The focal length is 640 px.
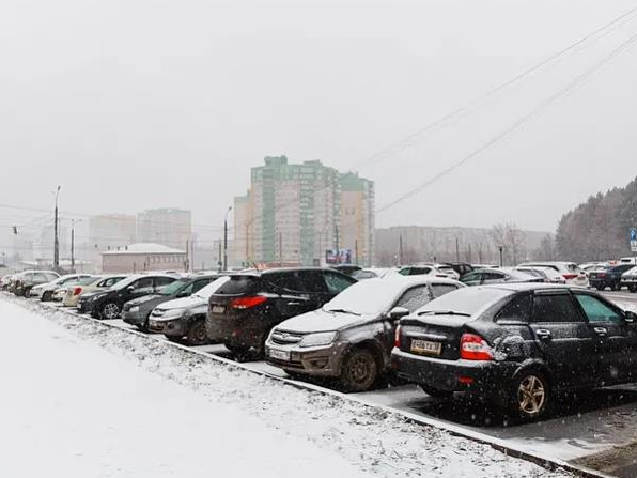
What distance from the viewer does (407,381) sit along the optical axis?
301 inches

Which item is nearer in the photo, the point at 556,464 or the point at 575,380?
the point at 556,464

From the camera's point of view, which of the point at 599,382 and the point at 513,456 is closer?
the point at 513,456

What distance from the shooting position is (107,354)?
1268 cm

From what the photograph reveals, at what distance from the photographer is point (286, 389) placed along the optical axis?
8458 millimetres

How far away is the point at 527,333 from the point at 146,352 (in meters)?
7.99

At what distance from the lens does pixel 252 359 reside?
1193cm

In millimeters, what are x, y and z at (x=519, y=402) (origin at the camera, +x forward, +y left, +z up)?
(6928, -2171, -1764)

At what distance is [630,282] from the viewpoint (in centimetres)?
3399

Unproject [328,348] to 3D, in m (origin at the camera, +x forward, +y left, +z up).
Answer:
(8.68, -0.14, -1.49)

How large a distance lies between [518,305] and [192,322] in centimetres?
863

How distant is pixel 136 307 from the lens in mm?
17004

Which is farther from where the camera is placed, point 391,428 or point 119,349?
point 119,349

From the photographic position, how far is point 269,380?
9.06 metres

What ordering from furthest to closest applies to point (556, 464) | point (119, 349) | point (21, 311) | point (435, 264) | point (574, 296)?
point (435, 264) > point (21, 311) > point (119, 349) > point (574, 296) > point (556, 464)

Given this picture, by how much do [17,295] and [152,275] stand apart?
67.9 ft

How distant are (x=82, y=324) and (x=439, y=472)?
1509cm

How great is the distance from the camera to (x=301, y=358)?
8.79 m

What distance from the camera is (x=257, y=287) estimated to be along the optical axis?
11.2m

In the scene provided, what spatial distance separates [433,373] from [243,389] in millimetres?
2836

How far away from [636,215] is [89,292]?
2772 inches

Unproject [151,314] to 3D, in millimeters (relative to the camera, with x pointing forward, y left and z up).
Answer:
(14898, 3941, -1787)

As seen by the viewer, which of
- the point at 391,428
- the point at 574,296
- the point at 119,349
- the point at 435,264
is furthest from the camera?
the point at 435,264
